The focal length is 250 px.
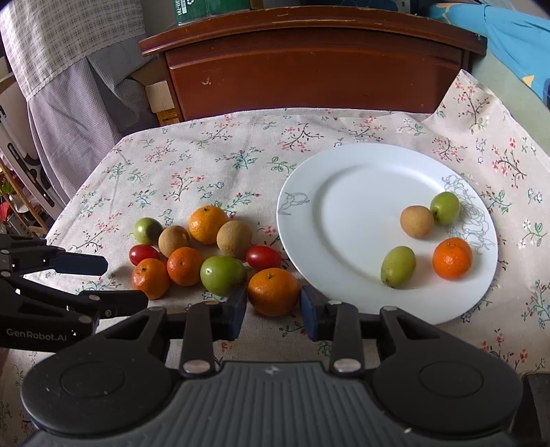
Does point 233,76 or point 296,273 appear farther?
point 233,76

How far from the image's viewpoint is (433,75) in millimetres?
250

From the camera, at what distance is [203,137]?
0.348 m

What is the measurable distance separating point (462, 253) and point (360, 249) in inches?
3.18

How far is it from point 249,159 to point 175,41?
21.3cm

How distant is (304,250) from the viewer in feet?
0.612

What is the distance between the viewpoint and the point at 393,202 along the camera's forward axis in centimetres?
21.8

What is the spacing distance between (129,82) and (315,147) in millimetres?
478

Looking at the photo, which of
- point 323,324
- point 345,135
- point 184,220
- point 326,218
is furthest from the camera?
point 345,135

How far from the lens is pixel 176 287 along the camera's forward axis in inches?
7.48

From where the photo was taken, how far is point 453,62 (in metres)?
0.223

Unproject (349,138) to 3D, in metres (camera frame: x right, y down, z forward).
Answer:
(0.094, -0.111, 0.283)

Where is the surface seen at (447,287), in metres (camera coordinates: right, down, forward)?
(0.129, 0.041, 0.152)

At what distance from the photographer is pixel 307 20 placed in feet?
0.746

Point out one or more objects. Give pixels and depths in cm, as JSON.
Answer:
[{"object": "white plate", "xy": [330, 193], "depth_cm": 23.3}, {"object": "dark wooden cabinet", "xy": [309, 65], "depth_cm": 29.0}]

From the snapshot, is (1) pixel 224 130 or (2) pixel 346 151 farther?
(1) pixel 224 130

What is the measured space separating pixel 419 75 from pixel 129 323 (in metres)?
0.398

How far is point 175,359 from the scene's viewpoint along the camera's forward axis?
15.0cm
